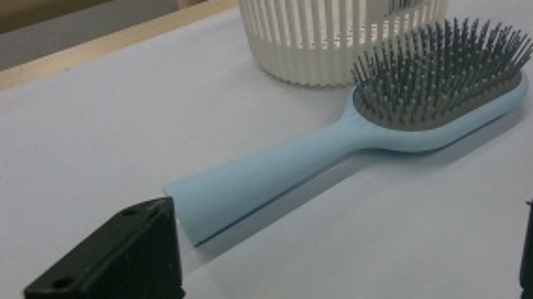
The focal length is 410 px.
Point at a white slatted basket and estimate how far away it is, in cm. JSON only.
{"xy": [333, 19], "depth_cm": 23.9}
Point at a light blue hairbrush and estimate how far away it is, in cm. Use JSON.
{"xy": [361, 130], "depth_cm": 22.6}
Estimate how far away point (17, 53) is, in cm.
137.6
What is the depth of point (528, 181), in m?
0.21
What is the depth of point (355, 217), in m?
0.20
